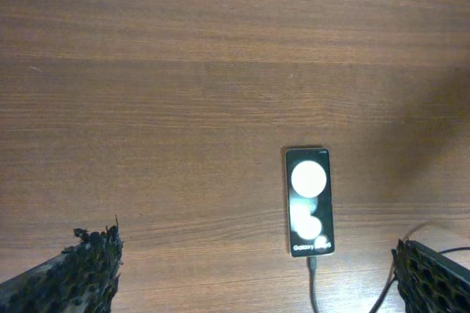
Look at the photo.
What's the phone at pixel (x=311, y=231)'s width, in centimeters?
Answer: 7.0 centimeters
